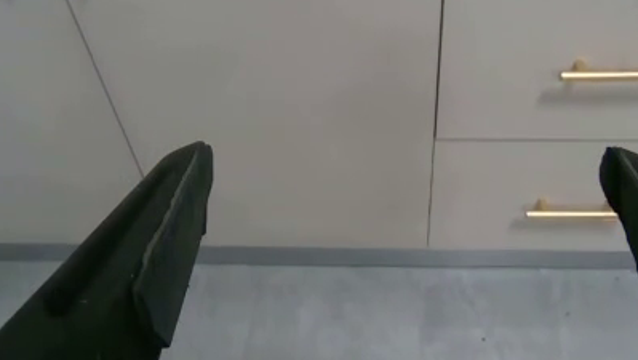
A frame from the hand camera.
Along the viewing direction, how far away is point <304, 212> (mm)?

Approximately 719 mm.

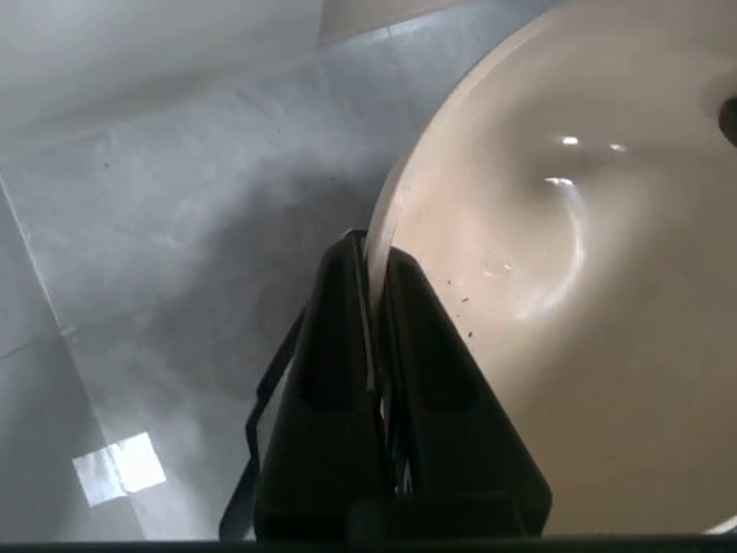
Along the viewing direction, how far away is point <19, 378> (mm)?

Approximately 545 mm.

